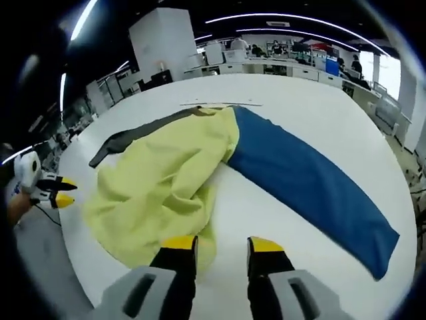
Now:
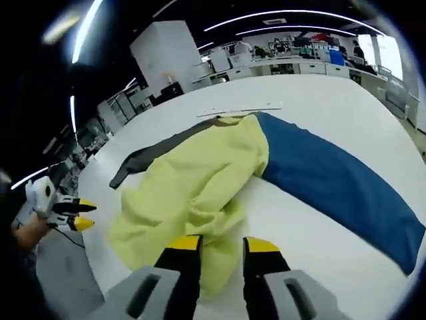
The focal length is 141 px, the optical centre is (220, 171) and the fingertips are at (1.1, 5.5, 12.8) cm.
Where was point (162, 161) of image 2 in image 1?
[139, 143]
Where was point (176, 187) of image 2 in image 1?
[150, 168]
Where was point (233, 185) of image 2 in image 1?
[204, 170]
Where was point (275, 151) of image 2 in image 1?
[244, 141]
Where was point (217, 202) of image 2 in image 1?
[189, 185]
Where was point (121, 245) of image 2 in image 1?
[94, 218]
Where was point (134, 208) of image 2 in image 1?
[109, 185]
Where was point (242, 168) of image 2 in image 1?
[212, 154]
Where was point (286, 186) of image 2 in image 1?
[249, 173]
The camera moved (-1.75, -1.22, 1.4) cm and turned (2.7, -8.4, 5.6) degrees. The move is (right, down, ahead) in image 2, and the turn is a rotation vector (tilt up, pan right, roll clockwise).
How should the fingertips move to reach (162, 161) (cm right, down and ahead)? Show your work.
In image 1: (139, 143)
Lens distortion: too large to triangulate
Depth by eye ≈ 30.2 cm
Right of the camera ≈ -13.3 cm
Down from the camera ≈ -2.4 cm
Offset = (right, down, depth) - fingertips = (-13.3, -2.4, 30.2) - (1.1, 5.5, 12.8) = (-14.4, -7.9, 17.4) cm
If I closed now, would that point be between the fingertips? no
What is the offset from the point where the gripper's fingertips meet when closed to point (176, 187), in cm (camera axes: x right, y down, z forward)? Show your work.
In image 1: (150, 168)
Lens distortion: small
Corrected for the turn = (150, 168) rotated by (-2.7, 8.4, -5.6) degrees = (174, 180)
Shift in y = 180 - 187 = -7 px, too small to triangulate
Depth by eye ≈ 22.5 cm
Right of the camera ≈ -7.3 cm
Down from the camera ≈ 2.6 cm
Offset = (right, down, depth) - fingertips = (-7.3, 2.6, 22.5) - (1.1, 5.5, 12.8) = (-8.4, -2.9, 9.7) cm
If I closed now, would that point be between the fingertips? no
